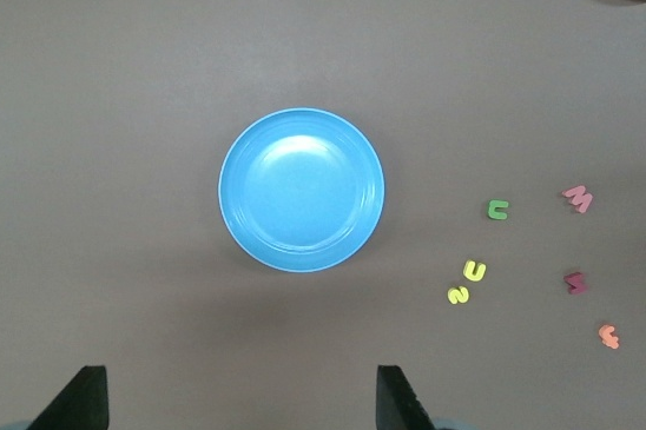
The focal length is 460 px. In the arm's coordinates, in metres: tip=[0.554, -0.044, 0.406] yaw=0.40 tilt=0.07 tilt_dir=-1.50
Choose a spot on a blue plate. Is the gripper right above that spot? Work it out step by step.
Blue plate: at (301, 179)
Where the gripper would land: (271, 203)
Error right in the image ≈ 0.037 m
Error up in the image ≈ 0.028 m
Image right, in the arm's axes = (cos(yaw), sin(yaw)) = (cos(0.40), sin(0.40)) = (0.921, 0.389)
Image up, in the arm's axes = (-sin(yaw), cos(yaw)) = (-0.389, 0.921)
Move = error right × image right + error up × image up = 0.037 × (0.921, 0.389) + 0.028 × (-0.389, 0.921) = (0.023, 0.040) m
Goal = tip + move = (0.554, -0.044) + (0.023, 0.040) = (0.577, -0.004) m
Length of the move = √(0.023² + 0.040²) = 0.046 m
Lined up (within 0.02 m)? 0.046 ≥ 0.02, so no
